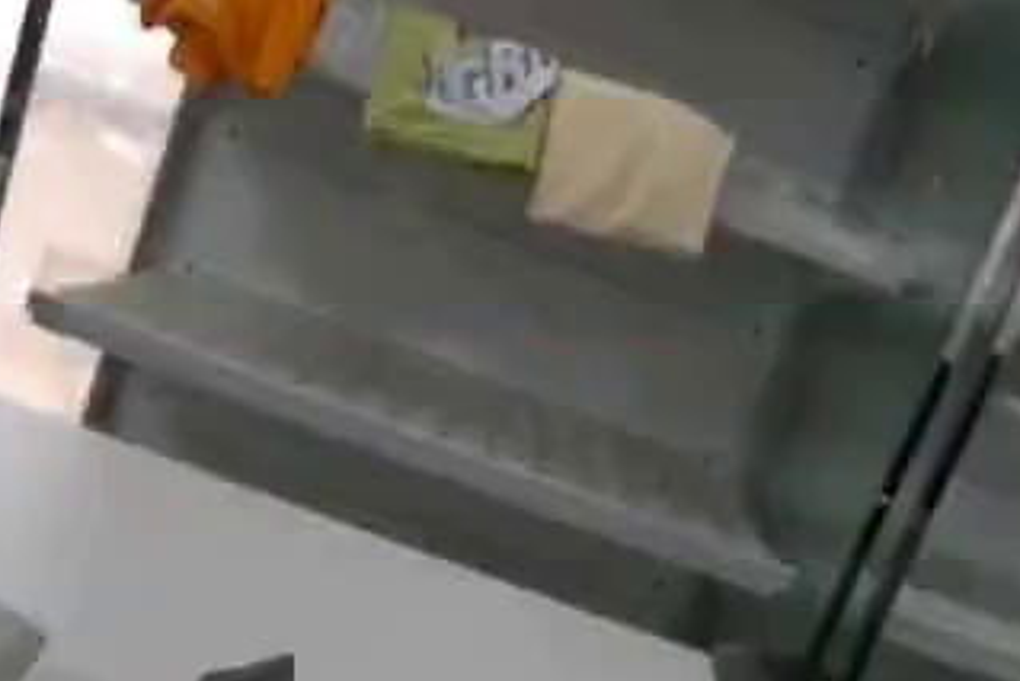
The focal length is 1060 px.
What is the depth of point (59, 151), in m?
1.74
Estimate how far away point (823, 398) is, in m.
1.42
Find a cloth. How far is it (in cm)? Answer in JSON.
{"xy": [634, 167], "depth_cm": 110.6}
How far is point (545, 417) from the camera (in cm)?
144.5
